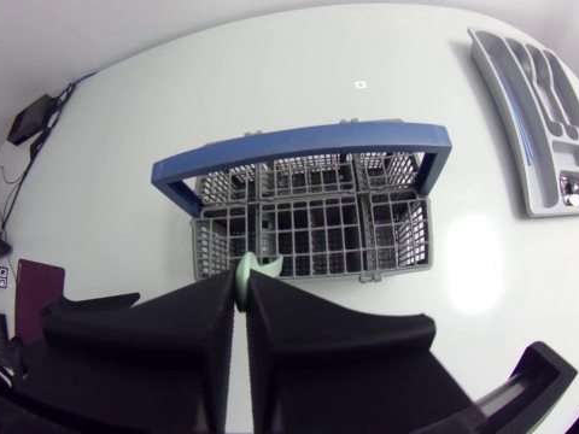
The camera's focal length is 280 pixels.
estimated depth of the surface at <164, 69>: 50.6 centimetres
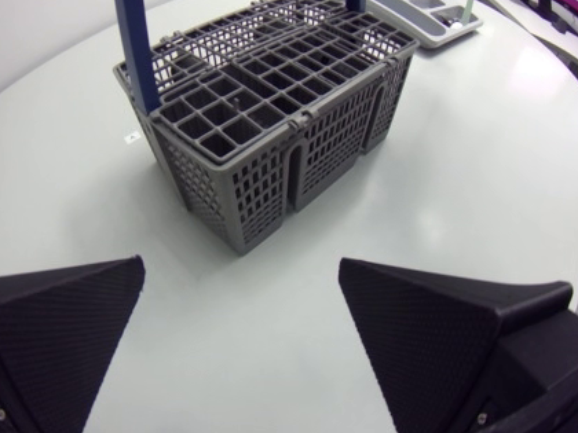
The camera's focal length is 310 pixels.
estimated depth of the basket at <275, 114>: 16.8 centimetres
